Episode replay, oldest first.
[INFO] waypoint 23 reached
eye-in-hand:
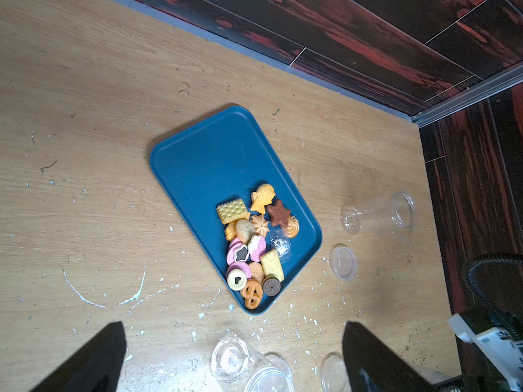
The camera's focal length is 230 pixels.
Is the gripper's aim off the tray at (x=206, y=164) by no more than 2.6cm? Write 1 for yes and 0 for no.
0
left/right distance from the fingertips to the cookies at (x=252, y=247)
Right by 3.7cm.
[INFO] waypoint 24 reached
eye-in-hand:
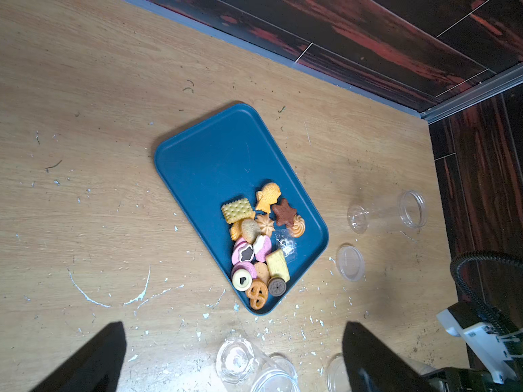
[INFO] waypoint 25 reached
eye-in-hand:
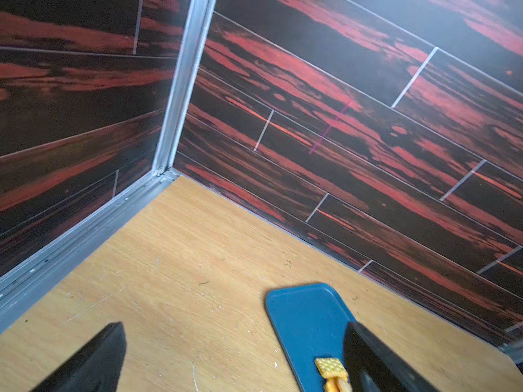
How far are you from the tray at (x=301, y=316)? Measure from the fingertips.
43.3cm.
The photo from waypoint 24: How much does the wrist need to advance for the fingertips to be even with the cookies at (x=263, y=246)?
25.1cm.
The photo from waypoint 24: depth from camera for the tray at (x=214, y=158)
39.4cm.
